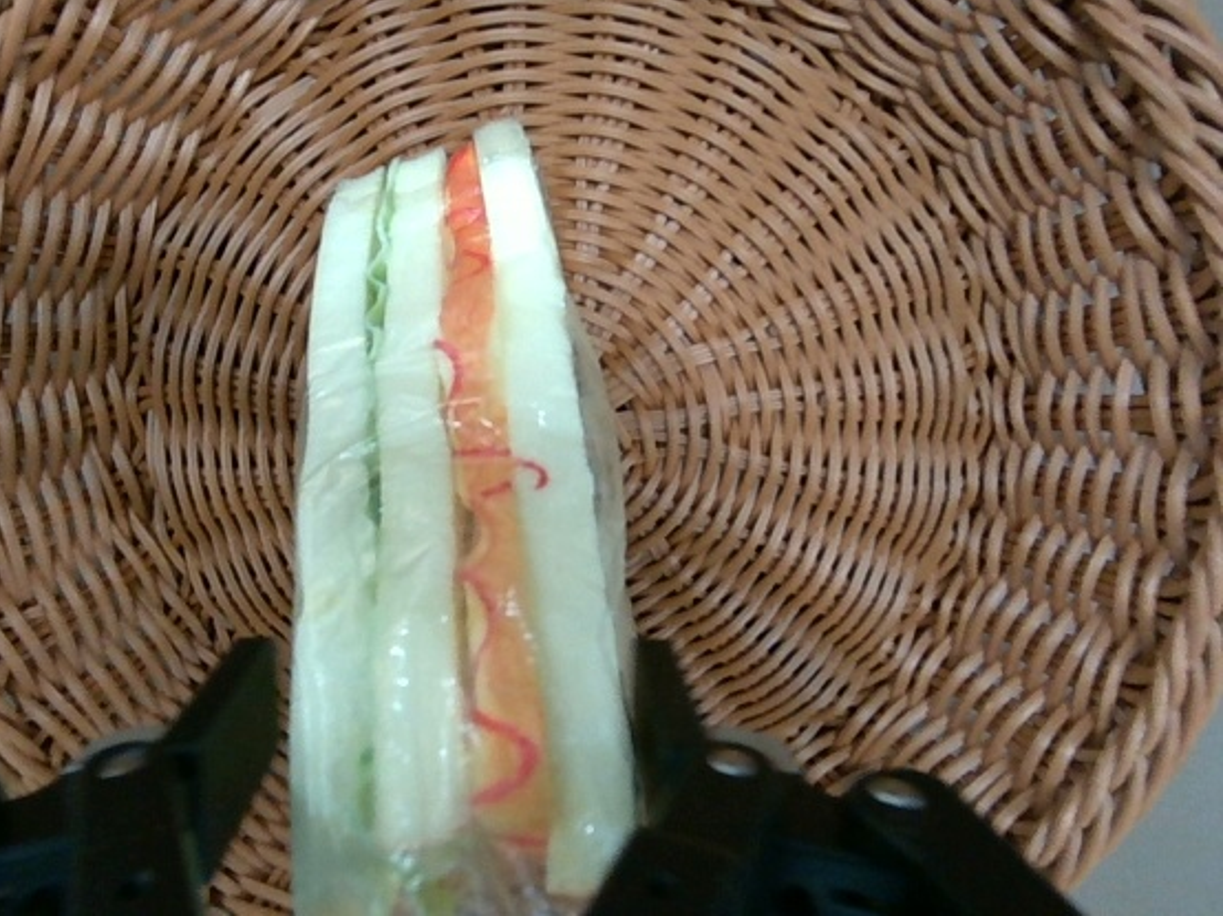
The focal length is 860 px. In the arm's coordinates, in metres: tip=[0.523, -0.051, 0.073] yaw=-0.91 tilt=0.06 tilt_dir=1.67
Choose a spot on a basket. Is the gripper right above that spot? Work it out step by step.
Basket: at (873, 120)
Spot straight below the gripper: (459, 671)
Error right in the image ≈ 0.094 m
Error up in the image ≈ 0.111 m
Image right, in the arm's axes = (cos(yaw), sin(yaw)) = (cos(-0.91), sin(-0.91)) = (0.614, -0.790)
Image up, in the arm's axes = (-sin(yaw), cos(yaw)) = (0.790, 0.614)
Move = error right × image right + error up × image up = 0.094 × (0.614, -0.790) + 0.111 × (0.790, 0.614) = (0.145, -0.006) m
Goal = tip + move = (0.523, -0.051) + (0.145, -0.006) = (0.668, -0.057) m
Distance to move = √(0.145² + (-0.006)²) = 0.145 m
Lined up (within 0.02 m)? 0.145 ≥ 0.02, so no
